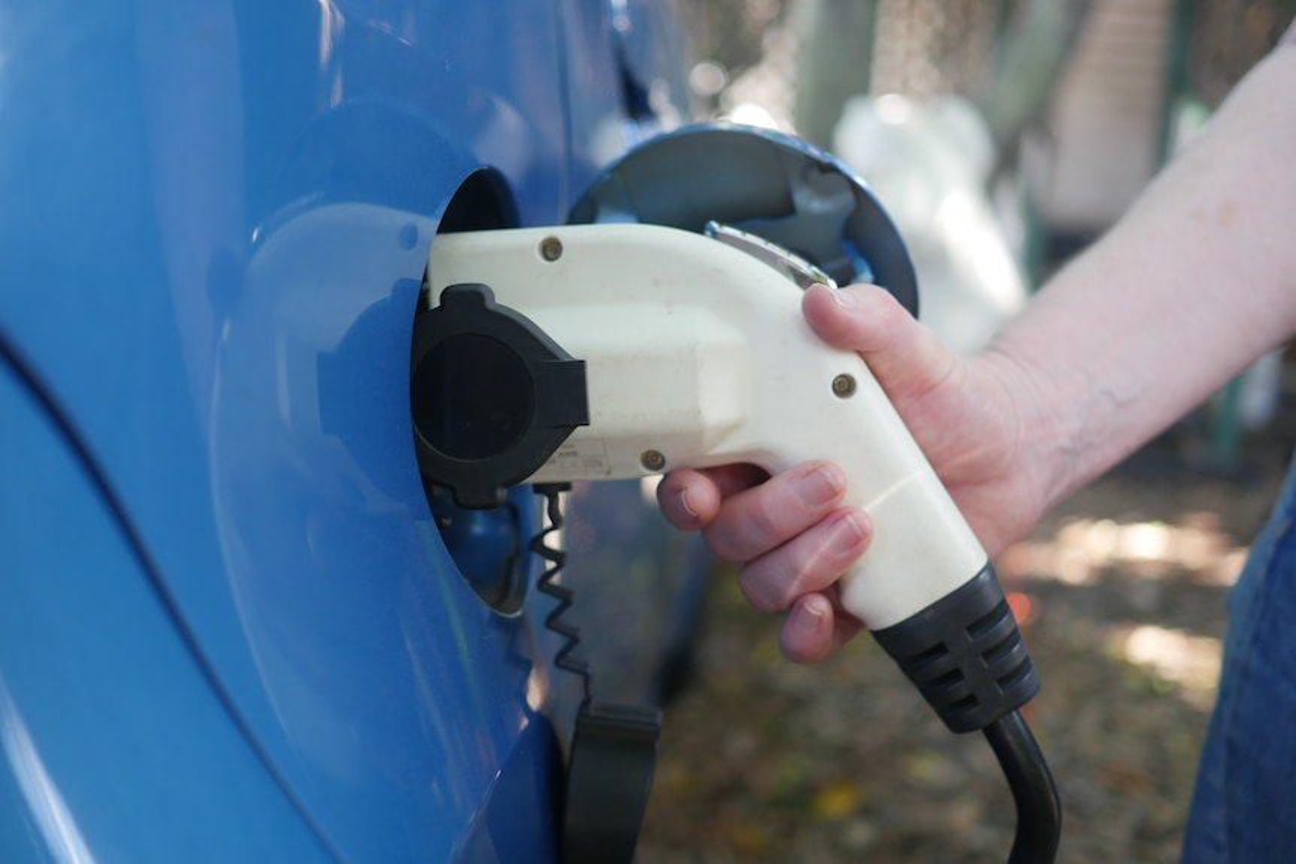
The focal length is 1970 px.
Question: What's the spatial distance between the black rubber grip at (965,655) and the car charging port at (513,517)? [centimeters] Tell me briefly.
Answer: Close to 15.4 centimeters.

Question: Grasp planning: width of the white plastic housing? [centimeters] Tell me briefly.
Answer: Close to 6.9 centimeters.

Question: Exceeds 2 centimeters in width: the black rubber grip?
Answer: yes

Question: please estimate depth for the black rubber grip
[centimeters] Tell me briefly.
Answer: The depth is 63.8 centimeters.

